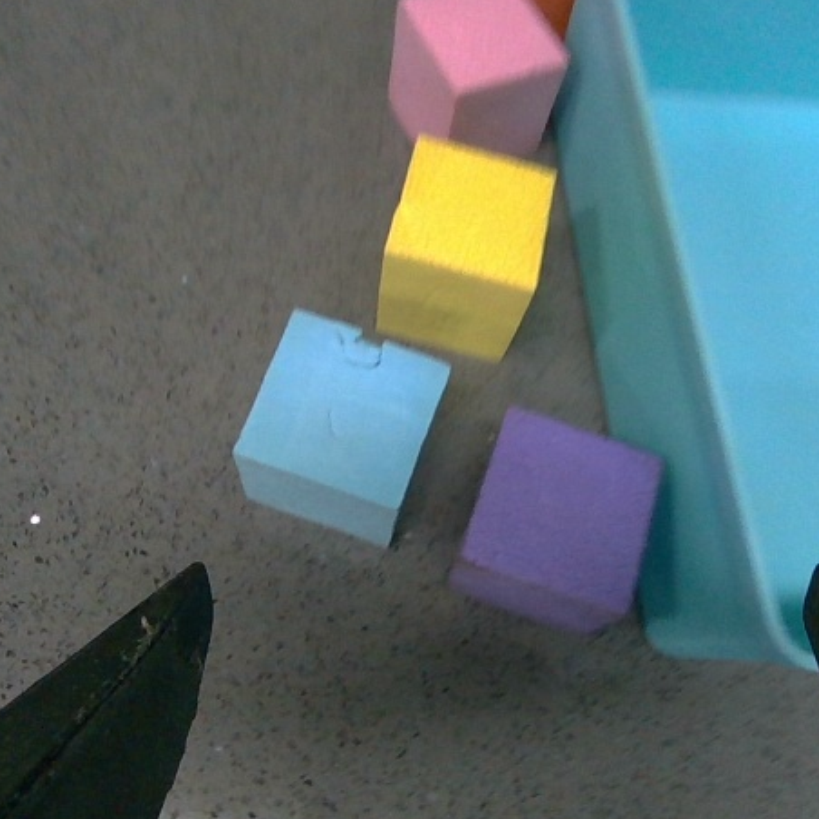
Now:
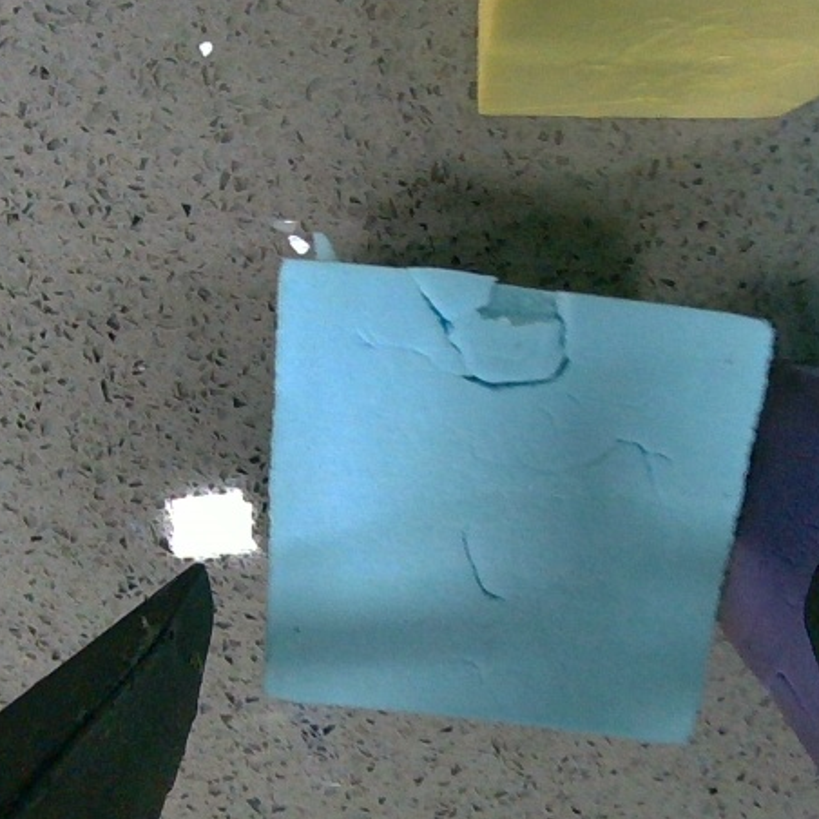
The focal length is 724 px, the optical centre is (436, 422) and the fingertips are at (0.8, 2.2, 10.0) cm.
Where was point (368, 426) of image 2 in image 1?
[305, 367]
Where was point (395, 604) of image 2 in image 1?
[298, 429]
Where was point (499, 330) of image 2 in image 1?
[360, 347]
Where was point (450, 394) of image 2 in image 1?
[337, 363]
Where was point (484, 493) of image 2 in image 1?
[340, 398]
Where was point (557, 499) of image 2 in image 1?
[366, 405]
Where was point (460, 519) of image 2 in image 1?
[330, 405]
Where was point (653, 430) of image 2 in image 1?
[405, 390]
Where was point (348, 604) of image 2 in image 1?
[280, 425]
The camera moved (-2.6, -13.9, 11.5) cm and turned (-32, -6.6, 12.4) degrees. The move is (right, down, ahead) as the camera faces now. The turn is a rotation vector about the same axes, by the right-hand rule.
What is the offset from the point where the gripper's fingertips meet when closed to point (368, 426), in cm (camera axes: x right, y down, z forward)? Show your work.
In image 1: (305, 367)
Lens distortion: small
With the camera's turn undone = (305, 367) rotated by (32, 6.6, -12.4) degrees = (311, -71)
Disparity in y = -71 - 426 = -497 px
Pixels from centre = -71 - 422 = -493 px
Depth = (focal length · move down - pixels from centre · move ahead) / disparity = (724 · (-13.9) - (-493) · 11.5) / (-497) = (-10063.6 - (-5669.5)) / (-497) = -4394.1 / (-497) = 8.8 cm
Right of the camera = (x - centre x) · depth / focal length = (368 - 436) · 8.8 / 724 = -0.8 cm
Down from the camera = (y - centre y) · depth / focal length = (426 - 422) · 8.8 / 724 = 0.0 cm
Offset = (right, down, depth) - fingertips = (-0.8, 0.0, 8.8) - (0.8, 2.2, 10.0) = (-1.6, -2.2, -1.2) cm
Would closing now pinch that exact spot? no
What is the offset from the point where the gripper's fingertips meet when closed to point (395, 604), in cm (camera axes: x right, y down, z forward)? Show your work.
In image 1: (298, 429)
Lens distortion: small
With the camera's turn undone = (298, 429) rotated by (32, 6.6, -12.4) degrees = (326, 14)
Disparity in y = 14 - 604 = -590 px
Pixels from centre = 14 - 422 = -408 px
Depth = (focal length · move down - pixels from centre · move ahead) / disparity = (724 · (-13.9) - (-408) · 11.5) / (-590) = (-10063.6 - (-4692)) / (-590) = -5371.6 / (-590) = 9.1 cm
Right of the camera = (x - centre x) · depth / focal length = (395 - 436) · 9.1 / 724 = -0.5 cm
Down from the camera = (y - centre y) · depth / focal length = (604 - 422) · 9.1 / 724 = 2.3 cm
Offset = (right, down, depth) - fingertips = (-0.5, 2.3, 9.1) - (0.8, 2.2, 10.0) = (-1.3, 0.1, -0.9) cm
Would closing now pinch that exact spot? yes
